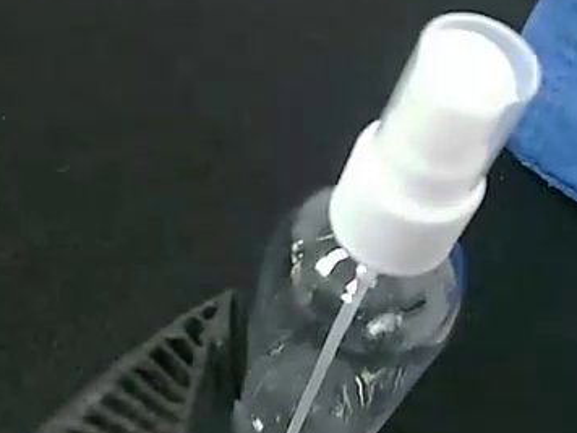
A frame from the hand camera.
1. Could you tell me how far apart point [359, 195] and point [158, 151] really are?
13.2 centimeters
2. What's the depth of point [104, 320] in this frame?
21.2 centimeters
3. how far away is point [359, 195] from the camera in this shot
12.2 centimeters
